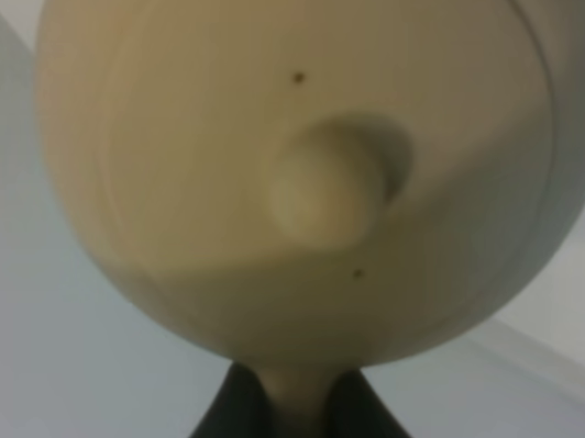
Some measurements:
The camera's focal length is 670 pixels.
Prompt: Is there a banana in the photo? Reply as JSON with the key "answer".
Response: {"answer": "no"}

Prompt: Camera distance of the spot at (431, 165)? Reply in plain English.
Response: Looks like 3.5 inches.

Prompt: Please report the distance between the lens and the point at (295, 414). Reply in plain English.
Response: Estimated at 3.9 inches.

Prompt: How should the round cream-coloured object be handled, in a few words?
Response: Gently, without dropping or knocking it.

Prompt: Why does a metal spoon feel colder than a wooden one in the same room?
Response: Metal conducts heat away from your hand faster than wood does.

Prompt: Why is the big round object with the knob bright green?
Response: The big round object isn't green; it is a cream or beige colour.

